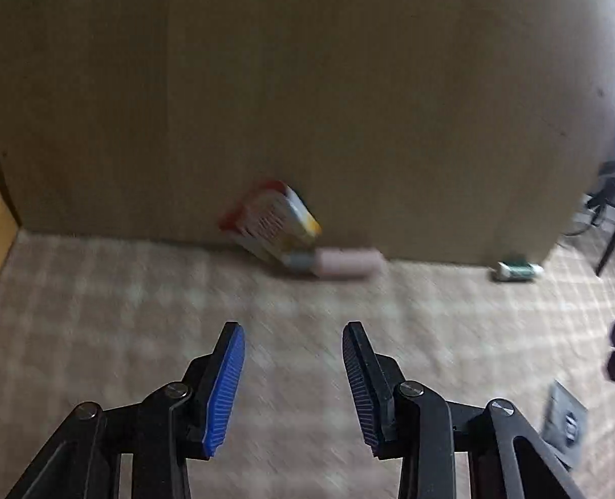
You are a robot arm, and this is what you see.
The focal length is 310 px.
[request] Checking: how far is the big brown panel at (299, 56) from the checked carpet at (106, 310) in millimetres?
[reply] 208 millimeters
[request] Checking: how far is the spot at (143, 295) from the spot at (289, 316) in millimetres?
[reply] 106 millimeters
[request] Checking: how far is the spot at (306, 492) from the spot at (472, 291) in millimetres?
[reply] 211 millimeters
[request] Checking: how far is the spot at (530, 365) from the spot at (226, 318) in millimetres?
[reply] 262 millimeters
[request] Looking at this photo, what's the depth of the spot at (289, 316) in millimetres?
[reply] 211 millimeters
